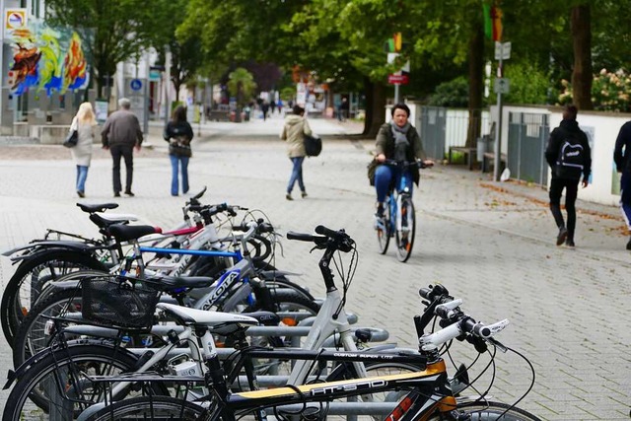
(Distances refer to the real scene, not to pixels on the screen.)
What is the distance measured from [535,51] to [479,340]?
39.2 m

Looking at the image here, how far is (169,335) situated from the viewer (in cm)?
518

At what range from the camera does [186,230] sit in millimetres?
8359

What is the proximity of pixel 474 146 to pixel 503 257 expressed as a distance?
19647 millimetres

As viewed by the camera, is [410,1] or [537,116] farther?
[537,116]

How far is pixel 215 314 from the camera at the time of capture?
4523 mm

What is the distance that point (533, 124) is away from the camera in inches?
1105

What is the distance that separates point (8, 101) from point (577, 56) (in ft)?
89.0

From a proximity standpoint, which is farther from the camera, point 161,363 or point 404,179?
point 404,179

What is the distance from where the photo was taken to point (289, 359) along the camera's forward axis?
179 inches

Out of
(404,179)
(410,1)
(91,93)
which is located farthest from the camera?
(91,93)

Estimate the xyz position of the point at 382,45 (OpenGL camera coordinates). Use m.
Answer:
(2.02, 5.00, -42.12)

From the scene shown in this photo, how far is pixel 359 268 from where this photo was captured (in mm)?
13906

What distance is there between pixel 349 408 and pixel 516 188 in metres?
22.5

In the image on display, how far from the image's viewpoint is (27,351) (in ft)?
21.5

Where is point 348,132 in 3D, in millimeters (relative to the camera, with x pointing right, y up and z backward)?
(1578, 3722, -66250)

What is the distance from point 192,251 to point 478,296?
16.5 ft

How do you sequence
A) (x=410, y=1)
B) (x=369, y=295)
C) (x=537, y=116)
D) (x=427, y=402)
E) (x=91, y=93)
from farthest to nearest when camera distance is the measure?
(x=91, y=93)
(x=537, y=116)
(x=410, y=1)
(x=369, y=295)
(x=427, y=402)

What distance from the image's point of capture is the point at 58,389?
5.10 m

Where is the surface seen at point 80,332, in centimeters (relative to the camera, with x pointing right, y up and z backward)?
(-89, -46, -525)

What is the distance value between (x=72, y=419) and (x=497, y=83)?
949 inches

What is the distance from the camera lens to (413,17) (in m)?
27.3

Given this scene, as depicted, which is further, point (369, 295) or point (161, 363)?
point (369, 295)
